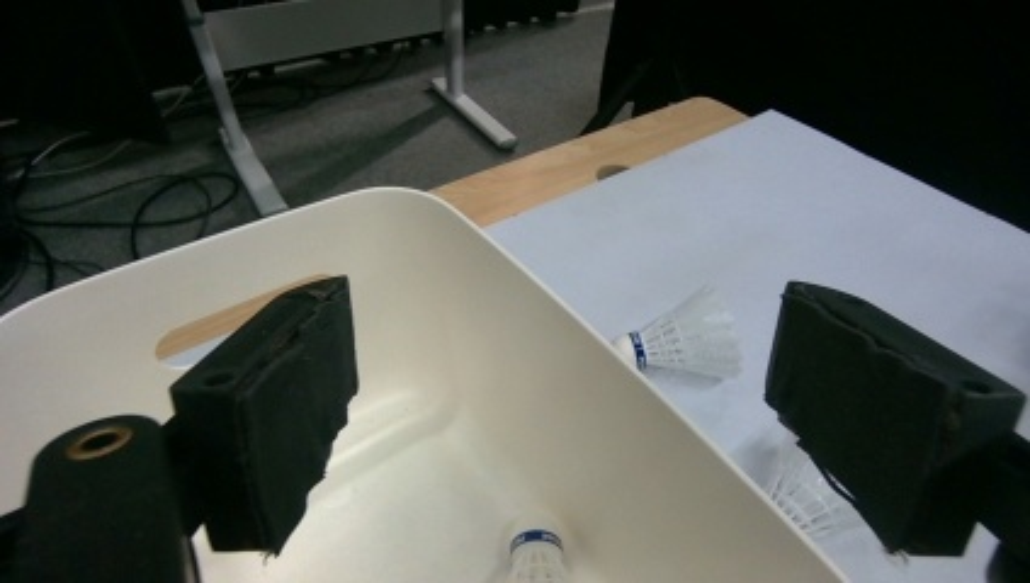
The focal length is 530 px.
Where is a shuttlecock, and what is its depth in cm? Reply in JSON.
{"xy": [535, 552], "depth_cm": 25.2}
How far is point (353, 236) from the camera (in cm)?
25.1
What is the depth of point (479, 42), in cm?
230.3
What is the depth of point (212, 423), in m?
0.064
